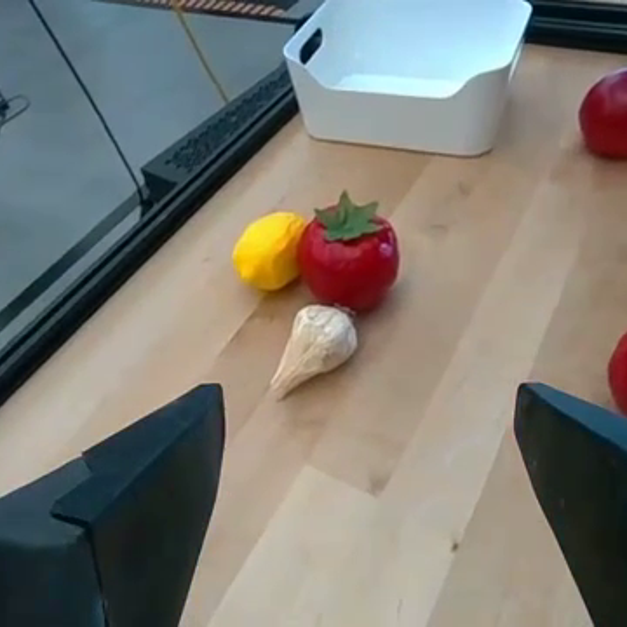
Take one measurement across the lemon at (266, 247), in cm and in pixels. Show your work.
Real size ≈ 5.3 cm
Opposite edges: (261, 288), (271, 213)
Apparent size = √((271 - 261)² + (288 - 213)²) = 76 px
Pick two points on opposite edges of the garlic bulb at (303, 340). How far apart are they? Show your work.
Real size ≈ 3.5 cm
Opposite edges: (294, 323), (322, 373)
Apparent size = √((322 - 294)² + (373 - 323)²) = 57 px
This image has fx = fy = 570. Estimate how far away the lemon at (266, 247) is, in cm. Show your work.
Distance from the camera = focal length × real size / apparent size = 570 × 5.3 / 76 = 39.8 cm
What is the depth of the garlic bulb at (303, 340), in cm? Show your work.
Distance from the camera = focal length × real size / apparent size = 570 × 3.5 / 57 = 35.0 cm
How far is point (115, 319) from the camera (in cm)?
41.8
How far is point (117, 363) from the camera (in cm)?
39.1
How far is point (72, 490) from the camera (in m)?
0.07
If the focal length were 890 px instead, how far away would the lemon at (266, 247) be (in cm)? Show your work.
Distance from the camera = focal length × real size / apparent size = 890 × 5.3 / 76 = 62.1 cm
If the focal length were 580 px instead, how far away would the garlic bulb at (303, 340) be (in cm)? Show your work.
Distance from the camera = focal length × real size / apparent size = 580 × 3.5 / 57 = 35.6 cm
